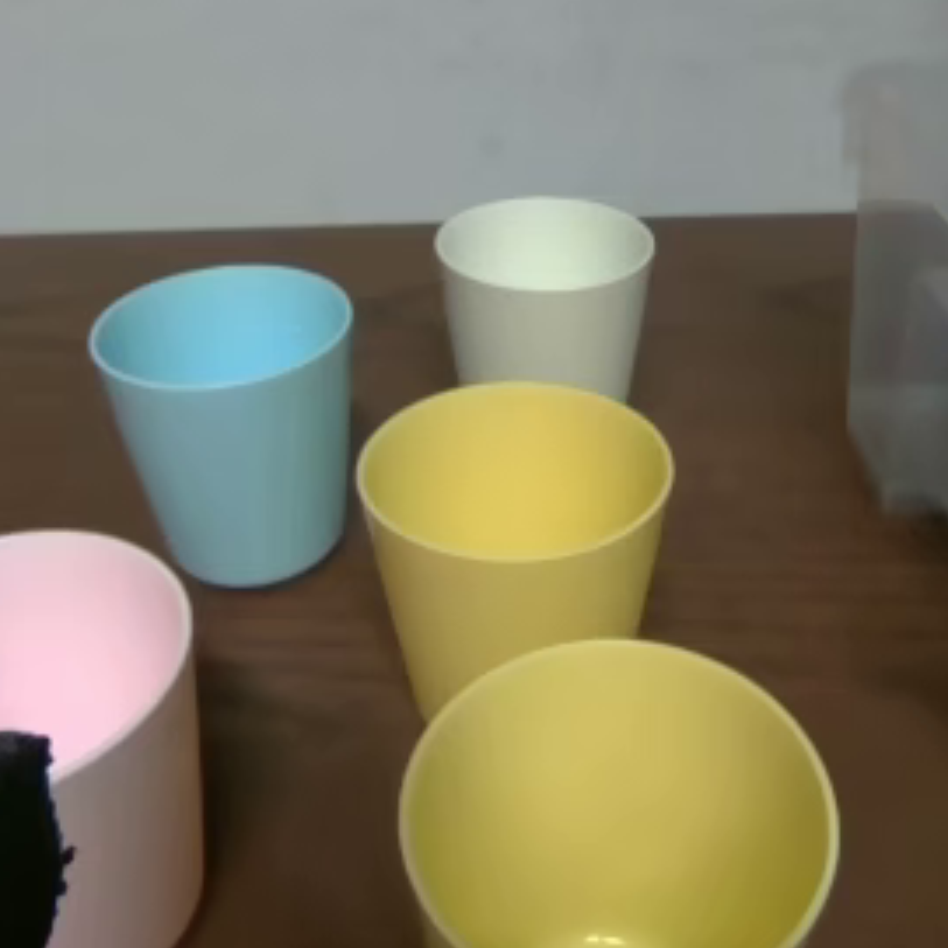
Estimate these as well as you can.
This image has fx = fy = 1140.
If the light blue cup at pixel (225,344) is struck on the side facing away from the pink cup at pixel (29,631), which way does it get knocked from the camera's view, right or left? Left.
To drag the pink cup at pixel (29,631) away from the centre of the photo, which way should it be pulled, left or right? Left.
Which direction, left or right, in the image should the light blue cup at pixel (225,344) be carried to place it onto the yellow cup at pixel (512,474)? Right.
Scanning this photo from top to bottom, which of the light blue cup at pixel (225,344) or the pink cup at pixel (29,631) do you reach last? The pink cup.
